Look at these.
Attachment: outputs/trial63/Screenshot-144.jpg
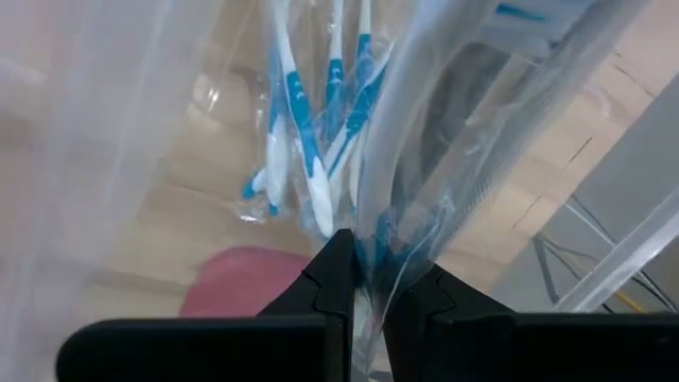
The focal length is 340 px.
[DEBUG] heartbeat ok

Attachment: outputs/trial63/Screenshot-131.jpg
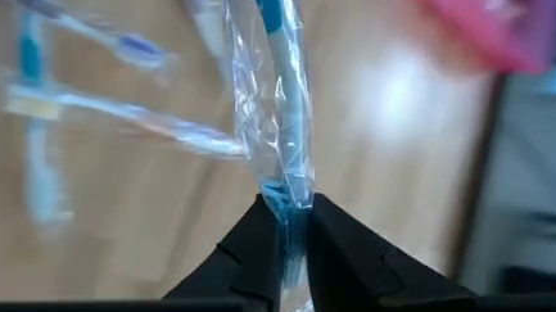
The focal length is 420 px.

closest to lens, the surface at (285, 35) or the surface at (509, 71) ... the surface at (285, 35)
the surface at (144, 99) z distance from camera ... 11.4 inches
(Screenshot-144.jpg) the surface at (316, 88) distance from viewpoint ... 8.2 inches
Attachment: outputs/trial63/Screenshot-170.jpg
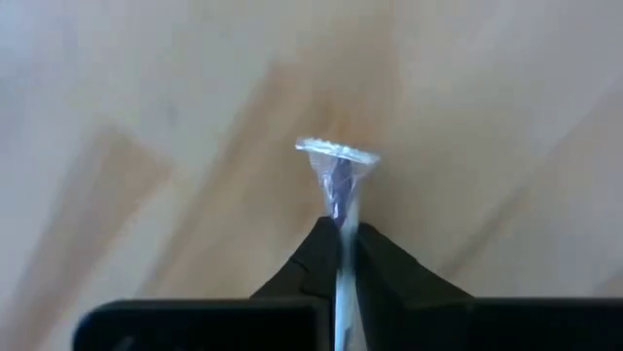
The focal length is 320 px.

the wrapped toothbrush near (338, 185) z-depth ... 4.0 inches
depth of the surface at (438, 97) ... 3.6 inches
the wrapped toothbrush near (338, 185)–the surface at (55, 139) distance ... 3.9 inches
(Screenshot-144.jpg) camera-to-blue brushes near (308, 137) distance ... 7.5 inches
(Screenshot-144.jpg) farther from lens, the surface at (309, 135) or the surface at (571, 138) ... the surface at (571, 138)
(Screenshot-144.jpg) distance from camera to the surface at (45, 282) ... 9.6 inches
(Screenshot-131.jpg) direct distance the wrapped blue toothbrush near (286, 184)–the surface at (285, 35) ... 1.3 inches
